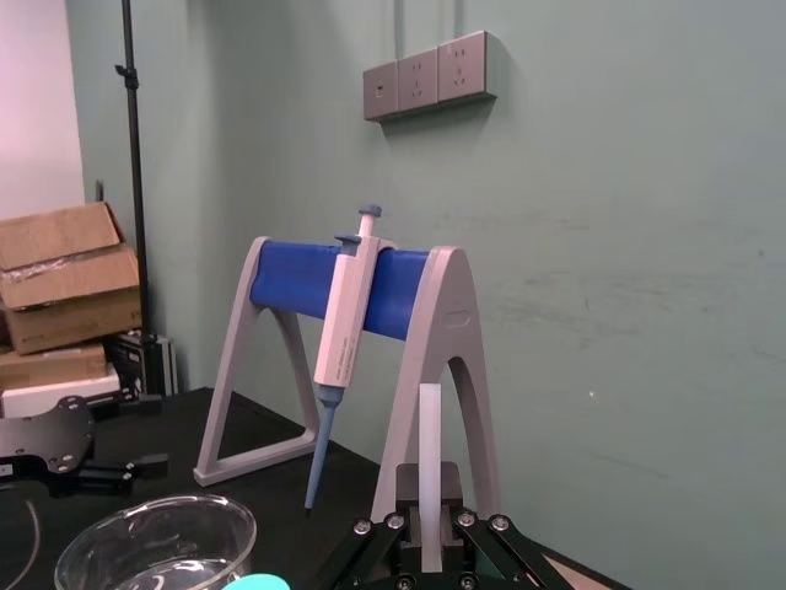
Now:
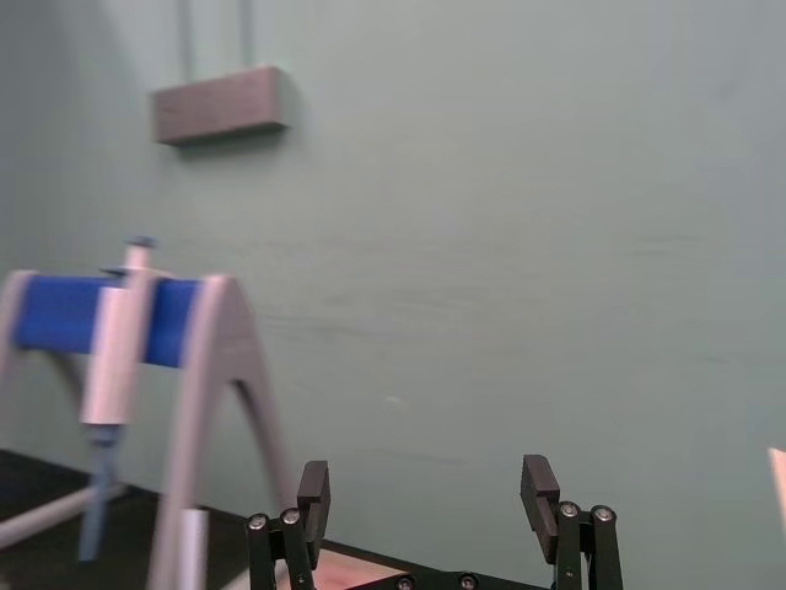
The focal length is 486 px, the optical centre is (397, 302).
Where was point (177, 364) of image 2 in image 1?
[398, 335]
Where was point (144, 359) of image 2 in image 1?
[364, 327]
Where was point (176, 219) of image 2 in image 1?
[378, 194]
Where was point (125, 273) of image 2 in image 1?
[356, 241]
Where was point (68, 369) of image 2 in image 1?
[287, 328]
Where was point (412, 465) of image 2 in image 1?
[608, 468]
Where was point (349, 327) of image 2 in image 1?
[548, 311]
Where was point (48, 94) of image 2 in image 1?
[276, 82]
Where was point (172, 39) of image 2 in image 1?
[385, 18]
